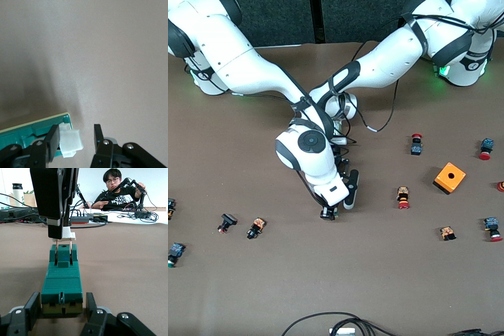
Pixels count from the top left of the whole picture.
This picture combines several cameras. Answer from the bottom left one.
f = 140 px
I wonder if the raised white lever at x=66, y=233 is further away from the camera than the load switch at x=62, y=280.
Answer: Yep
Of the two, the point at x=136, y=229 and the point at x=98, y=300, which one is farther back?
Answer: point at x=136, y=229
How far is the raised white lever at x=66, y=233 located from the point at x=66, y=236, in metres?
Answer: 0.006
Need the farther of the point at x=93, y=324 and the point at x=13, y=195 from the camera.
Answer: point at x=13, y=195
